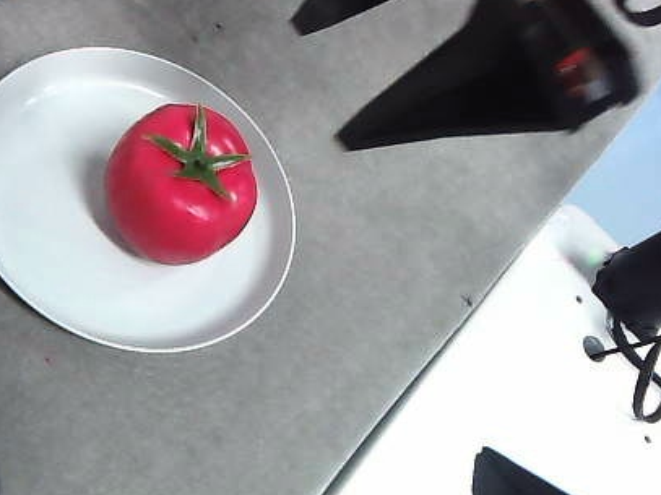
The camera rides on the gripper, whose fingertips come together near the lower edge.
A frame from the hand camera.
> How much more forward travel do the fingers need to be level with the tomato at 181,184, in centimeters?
~25.6 cm
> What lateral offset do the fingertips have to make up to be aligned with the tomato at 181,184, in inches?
left by 1.2 in
